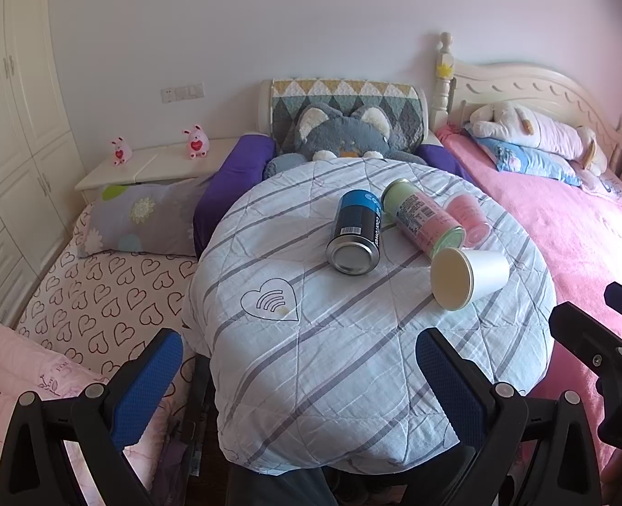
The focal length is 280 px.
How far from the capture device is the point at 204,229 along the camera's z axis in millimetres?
745

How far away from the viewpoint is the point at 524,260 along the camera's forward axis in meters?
0.365

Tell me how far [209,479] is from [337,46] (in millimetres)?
1788

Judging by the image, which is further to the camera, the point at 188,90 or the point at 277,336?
the point at 188,90

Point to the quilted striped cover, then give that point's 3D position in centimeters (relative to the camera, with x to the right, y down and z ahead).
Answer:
(304,360), at (-0.6, 10.8, 27.0)

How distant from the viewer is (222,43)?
1032 mm

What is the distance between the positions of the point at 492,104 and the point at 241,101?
1.279 metres

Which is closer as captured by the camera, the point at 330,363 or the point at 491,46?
the point at 330,363

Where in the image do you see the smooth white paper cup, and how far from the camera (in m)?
[470, 277], 0.267 m

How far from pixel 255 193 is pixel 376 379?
37.8cm

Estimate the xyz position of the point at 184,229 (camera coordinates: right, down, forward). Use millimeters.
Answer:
(-470, -87, 972)

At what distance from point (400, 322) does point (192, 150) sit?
1.261 metres

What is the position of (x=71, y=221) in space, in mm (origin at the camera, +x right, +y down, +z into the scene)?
(-1617, -208, 1394)

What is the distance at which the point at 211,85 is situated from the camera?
1.181m

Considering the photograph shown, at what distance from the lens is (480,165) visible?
960 millimetres

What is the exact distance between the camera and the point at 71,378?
0.436m

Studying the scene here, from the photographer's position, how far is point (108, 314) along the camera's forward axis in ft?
2.567

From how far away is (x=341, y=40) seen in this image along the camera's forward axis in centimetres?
102.4

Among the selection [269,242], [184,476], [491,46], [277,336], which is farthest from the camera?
[491,46]
